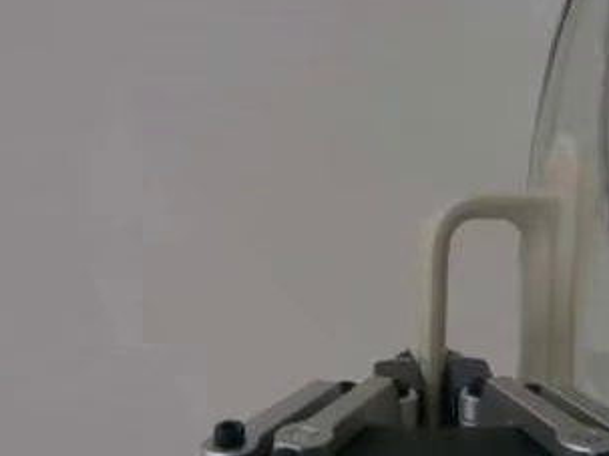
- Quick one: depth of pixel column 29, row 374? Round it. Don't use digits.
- Fifty-nine centimetres
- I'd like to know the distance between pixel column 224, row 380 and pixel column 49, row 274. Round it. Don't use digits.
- Seventeen centimetres
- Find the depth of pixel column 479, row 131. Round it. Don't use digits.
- Fifty-three centimetres
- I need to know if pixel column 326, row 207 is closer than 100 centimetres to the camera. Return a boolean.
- True
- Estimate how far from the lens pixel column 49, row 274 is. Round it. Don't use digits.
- Fifty-eight centimetres
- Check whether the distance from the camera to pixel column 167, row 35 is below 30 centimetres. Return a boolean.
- False
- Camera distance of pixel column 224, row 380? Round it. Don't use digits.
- Fifty-seven centimetres
